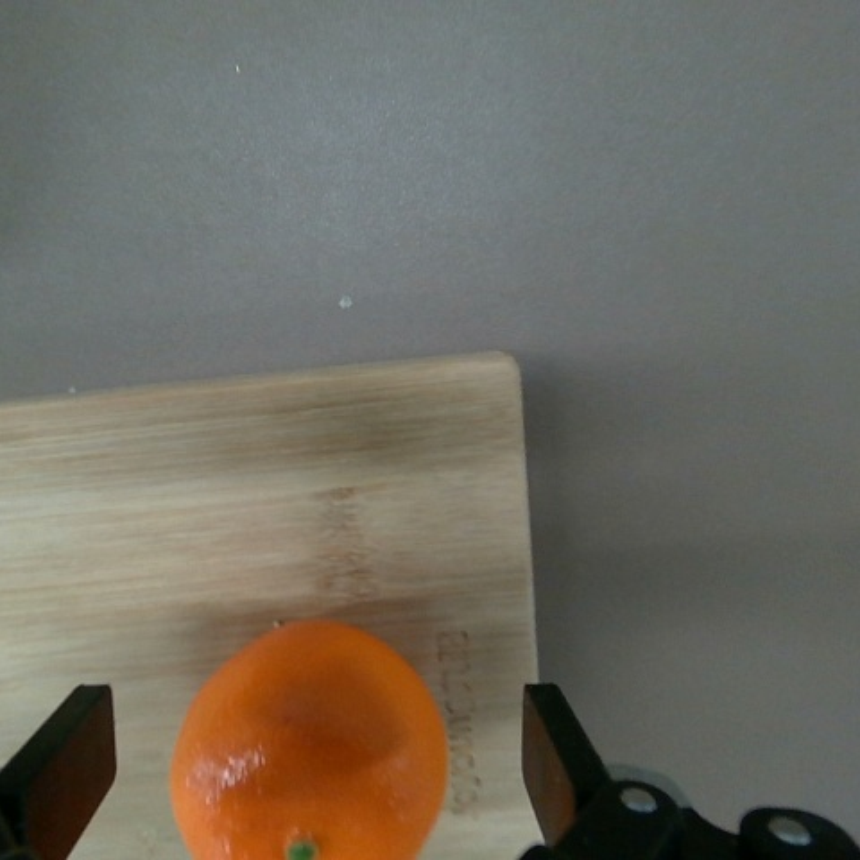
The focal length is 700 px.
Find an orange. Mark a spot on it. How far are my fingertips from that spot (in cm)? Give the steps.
Where the fingertips would meet: pixel (320, 700), depth ≈ 16.4 cm
Orange: pixel (309, 735), depth ≈ 16.0 cm
Ahead = object depth − fingertip depth = 16.0 − 16.4 = -0.4 cm
Right of the fingertips ≈ -0.2 cm
Down from the fingertips ≈ 0.6 cm
Total distance = √(ahead² + right² + down²) = √((-0.4)² + (-0.2)² + 0.6²) = 0.7 cm
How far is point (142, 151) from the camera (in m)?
0.20
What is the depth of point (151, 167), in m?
0.20
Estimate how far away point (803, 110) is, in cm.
20.1
